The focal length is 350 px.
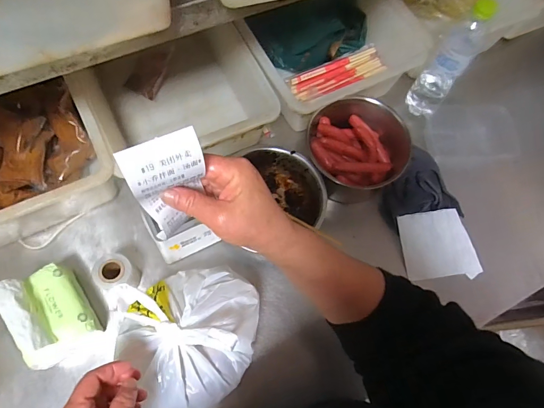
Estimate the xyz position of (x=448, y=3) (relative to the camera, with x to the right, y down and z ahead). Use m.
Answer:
(0.389, -0.440, 0.792)

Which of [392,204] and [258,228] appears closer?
[258,228]

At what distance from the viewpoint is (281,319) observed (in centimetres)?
55.6

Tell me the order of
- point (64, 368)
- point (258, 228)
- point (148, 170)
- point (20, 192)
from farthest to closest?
point (20, 192) → point (64, 368) → point (258, 228) → point (148, 170)

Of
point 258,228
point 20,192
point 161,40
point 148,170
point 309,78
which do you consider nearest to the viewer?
point 148,170

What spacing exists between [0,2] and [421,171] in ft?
1.89

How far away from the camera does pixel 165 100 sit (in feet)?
2.31

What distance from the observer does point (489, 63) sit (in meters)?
0.89

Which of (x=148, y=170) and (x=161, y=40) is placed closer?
(x=148, y=170)

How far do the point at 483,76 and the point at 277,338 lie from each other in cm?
83.0

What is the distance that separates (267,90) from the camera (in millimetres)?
595

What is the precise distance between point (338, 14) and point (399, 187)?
35.5cm

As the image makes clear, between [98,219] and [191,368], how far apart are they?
31.7cm

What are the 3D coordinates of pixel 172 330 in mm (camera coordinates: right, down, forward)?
(-118, 152, 416)

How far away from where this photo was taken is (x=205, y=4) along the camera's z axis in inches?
15.80

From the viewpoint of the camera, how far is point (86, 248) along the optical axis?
0.58 meters

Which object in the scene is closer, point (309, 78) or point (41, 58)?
point (41, 58)

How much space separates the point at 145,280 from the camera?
1.884 feet

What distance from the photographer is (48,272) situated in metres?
0.50

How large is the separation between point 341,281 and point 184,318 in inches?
8.44

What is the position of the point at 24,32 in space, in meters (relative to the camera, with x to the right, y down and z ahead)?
(-0.213, -0.147, 0.320)

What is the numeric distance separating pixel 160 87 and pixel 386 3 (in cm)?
47.5

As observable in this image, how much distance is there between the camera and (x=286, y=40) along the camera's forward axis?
0.70m
